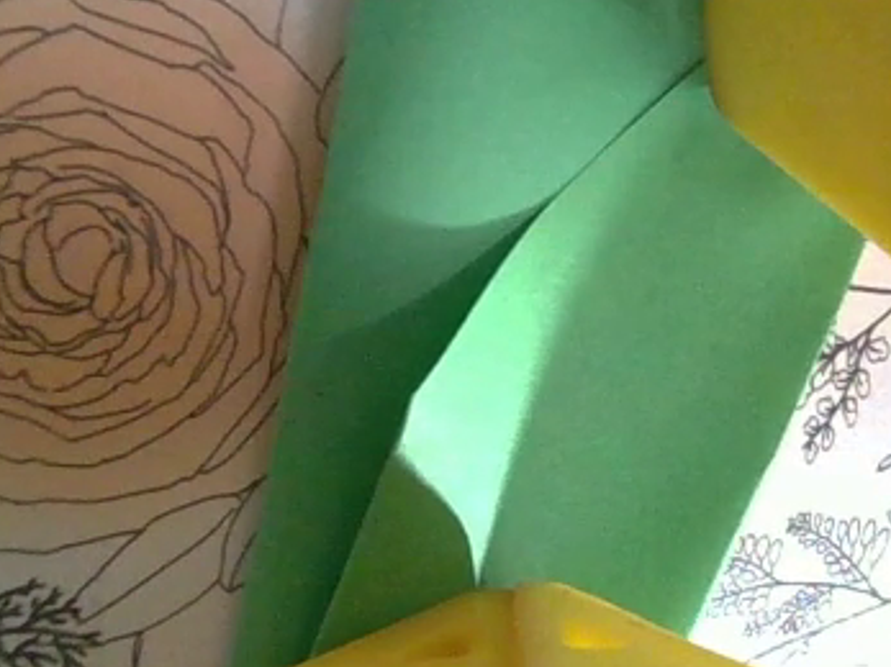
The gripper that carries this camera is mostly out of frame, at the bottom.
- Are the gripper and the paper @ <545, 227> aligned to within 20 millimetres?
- No.
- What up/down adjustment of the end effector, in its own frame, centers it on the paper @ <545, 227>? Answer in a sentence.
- Go 36 millimetres up.
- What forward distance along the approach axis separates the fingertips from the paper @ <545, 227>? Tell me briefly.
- The paper @ <545, 227>: 13 millimetres.
